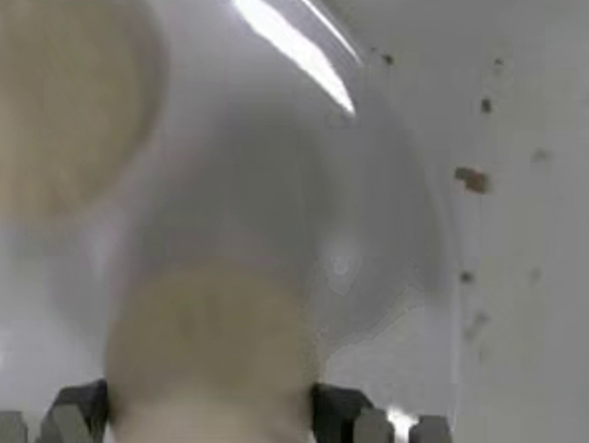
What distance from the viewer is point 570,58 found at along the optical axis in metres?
0.286

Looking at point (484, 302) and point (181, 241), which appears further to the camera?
point (484, 302)

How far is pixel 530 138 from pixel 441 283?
0.076 m

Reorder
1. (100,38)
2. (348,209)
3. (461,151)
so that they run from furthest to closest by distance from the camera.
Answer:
(461,151) > (348,209) > (100,38)

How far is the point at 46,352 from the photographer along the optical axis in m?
0.228

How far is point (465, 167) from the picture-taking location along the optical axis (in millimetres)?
276

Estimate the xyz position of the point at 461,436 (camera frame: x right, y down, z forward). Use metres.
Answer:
(0.067, 0.089, 0.281)

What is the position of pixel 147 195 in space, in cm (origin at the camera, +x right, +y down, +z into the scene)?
(-5.4, -1.0, 23.4)

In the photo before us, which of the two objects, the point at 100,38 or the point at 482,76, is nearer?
the point at 100,38

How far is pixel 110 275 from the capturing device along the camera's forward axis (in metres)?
0.233

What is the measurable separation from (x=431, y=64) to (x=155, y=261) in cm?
13.3

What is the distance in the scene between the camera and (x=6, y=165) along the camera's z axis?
21.3 centimetres

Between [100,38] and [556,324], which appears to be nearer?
[100,38]

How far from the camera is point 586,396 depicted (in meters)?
0.296

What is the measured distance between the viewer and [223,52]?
23.3 centimetres

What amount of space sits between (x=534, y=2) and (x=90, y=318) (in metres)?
0.214

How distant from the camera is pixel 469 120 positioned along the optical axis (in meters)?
0.275

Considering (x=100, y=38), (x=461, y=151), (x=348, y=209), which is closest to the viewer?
(x=100, y=38)

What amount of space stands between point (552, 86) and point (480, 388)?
0.126m

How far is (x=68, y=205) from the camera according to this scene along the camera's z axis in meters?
0.222

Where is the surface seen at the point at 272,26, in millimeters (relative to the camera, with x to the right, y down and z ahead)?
(-9, -69, 234)

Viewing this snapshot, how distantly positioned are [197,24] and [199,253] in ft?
0.268

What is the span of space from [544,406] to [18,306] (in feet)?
0.719
